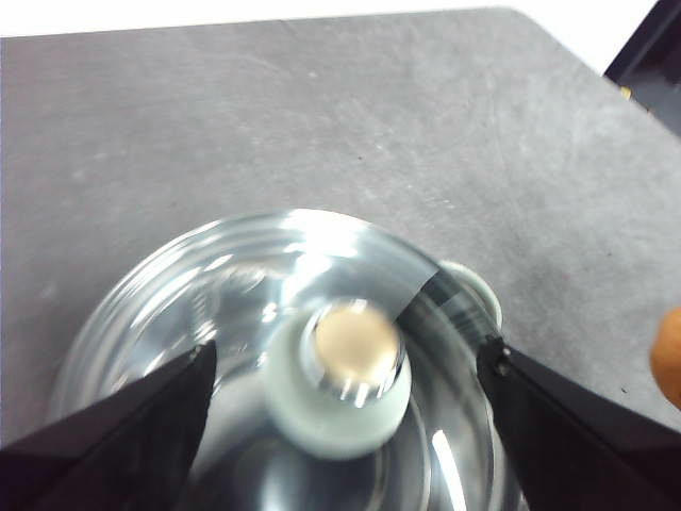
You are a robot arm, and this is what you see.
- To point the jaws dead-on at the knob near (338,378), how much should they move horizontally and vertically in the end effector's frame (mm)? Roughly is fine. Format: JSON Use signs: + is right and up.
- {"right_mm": -4, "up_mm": -46}
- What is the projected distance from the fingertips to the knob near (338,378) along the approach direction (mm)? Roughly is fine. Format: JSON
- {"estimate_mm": 55}
